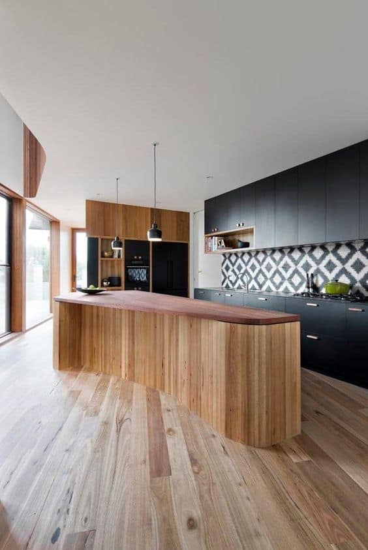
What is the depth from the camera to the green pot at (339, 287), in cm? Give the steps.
Edges: (324, 287), (350, 288)
Real size across the line of sight ≈ 32.1 cm
Size in pixels = √((350 − 324)² + (288 − 287)²) = 26 px
Focal length ≈ 300 px
Depth = focal length × real size / size in pixels = 300 × 32.1 / 26 = 370.4 cm
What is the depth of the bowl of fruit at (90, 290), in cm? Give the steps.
Edges: (76, 290), (105, 290)
Real size across the line of sight ≈ 36.5 cm
Size in pixels = 105 − 76 = 29 px
Depth = focal length × real size / size in pixels = 300 × 36.5 / 29 = 377.6 cm
